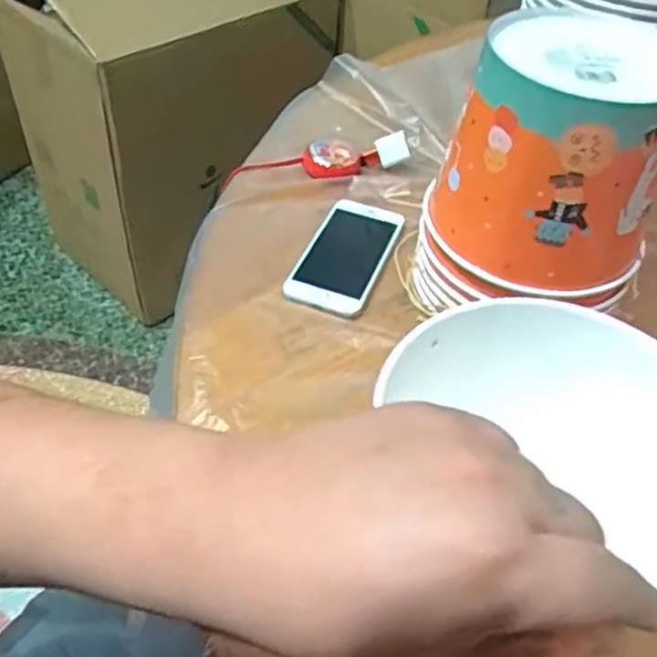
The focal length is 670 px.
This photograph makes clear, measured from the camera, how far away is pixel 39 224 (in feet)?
5.848

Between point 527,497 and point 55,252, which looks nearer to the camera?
point 527,497

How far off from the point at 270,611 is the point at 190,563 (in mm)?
29

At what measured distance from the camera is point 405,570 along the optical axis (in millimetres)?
195

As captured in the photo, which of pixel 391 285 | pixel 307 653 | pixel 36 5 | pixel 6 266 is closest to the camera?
pixel 307 653

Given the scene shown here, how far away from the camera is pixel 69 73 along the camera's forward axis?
4.009 feet

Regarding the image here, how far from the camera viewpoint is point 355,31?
1374 mm

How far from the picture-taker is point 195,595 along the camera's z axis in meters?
0.212

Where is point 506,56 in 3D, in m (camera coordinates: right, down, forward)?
(0.111, -0.170, 0.419)

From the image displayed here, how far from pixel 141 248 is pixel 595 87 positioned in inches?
52.12

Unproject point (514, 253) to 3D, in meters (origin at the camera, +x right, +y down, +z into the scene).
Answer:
(0.124, -0.050, 0.447)

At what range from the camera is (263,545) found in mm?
204

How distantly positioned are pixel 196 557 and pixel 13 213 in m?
1.799

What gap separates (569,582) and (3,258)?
5.675 ft

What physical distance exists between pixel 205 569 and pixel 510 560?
0.302ft

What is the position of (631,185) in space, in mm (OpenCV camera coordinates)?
(184, -86, 406)

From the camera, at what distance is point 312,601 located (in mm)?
203

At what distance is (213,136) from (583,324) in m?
1.159

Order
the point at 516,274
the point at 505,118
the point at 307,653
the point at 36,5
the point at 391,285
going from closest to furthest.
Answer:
the point at 307,653, the point at 505,118, the point at 516,274, the point at 391,285, the point at 36,5

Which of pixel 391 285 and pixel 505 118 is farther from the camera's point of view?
pixel 391 285

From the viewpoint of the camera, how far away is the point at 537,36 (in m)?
0.436

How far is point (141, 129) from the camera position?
4.233ft

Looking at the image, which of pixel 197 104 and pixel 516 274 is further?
pixel 197 104
